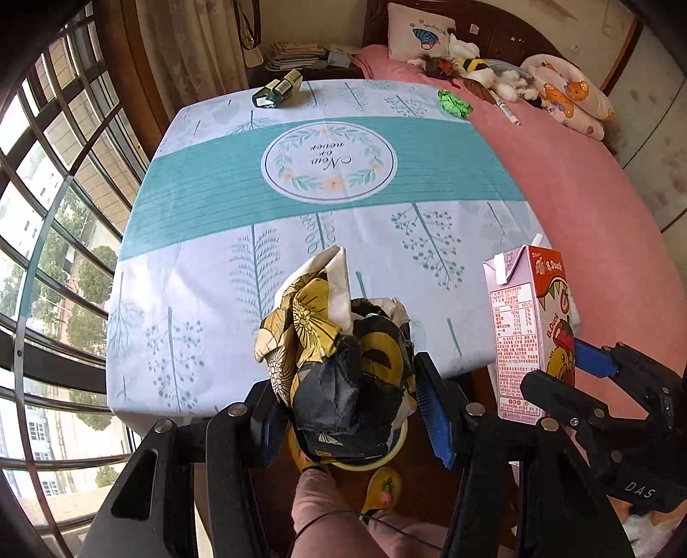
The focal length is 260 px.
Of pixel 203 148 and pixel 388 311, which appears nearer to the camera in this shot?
pixel 388 311

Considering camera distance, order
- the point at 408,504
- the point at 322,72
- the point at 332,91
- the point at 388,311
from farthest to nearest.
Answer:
1. the point at 322,72
2. the point at 408,504
3. the point at 332,91
4. the point at 388,311

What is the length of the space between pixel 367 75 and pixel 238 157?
3.243 feet

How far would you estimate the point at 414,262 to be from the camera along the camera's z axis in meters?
0.301

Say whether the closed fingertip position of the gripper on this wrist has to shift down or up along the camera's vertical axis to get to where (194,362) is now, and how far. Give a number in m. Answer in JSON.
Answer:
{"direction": "down", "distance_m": 0.038}

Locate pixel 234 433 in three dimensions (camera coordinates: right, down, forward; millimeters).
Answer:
(-35, 40, 64)

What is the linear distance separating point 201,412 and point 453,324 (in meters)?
0.286

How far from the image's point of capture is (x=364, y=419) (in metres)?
0.082

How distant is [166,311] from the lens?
0.255 metres

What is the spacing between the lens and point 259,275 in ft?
0.919

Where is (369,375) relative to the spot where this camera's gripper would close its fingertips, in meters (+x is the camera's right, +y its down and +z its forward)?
(0.005, -0.007, -0.044)

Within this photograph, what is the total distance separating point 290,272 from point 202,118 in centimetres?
45.6

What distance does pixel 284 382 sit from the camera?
0.280ft

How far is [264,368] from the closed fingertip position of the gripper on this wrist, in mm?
148

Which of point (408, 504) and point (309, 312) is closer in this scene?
point (309, 312)

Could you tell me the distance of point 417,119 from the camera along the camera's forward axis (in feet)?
1.406

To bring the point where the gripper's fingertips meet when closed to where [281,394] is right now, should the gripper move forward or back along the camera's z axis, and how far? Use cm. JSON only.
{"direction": "back", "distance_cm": 4.4}

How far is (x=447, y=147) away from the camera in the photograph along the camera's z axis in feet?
1.309

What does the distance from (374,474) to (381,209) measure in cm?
82.6

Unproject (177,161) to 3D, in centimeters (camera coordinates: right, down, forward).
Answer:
(-31.2, -23.5, 35.0)

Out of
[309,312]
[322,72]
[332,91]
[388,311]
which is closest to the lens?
[309,312]

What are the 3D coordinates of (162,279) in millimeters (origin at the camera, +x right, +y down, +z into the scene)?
(-239, -18, 268)

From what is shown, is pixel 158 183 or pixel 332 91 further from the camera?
pixel 332 91

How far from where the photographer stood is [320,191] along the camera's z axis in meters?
0.331

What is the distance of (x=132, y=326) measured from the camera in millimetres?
242

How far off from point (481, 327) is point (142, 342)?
398mm

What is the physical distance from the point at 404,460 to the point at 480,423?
88.3 centimetres
